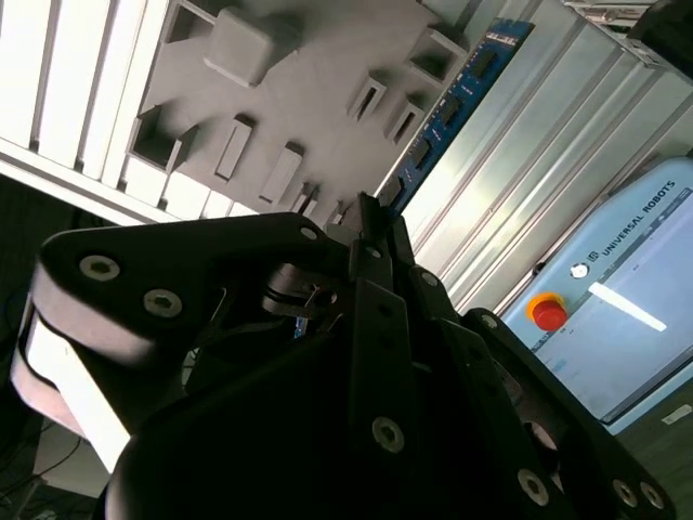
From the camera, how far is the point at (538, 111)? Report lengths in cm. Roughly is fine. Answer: 36cm
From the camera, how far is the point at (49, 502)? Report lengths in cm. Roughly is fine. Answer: 213cm
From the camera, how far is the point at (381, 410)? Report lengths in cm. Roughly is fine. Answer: 7cm
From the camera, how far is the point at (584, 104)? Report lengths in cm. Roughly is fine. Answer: 35cm
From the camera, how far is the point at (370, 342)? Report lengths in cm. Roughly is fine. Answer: 9cm
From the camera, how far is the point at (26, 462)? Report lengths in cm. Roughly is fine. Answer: 193cm
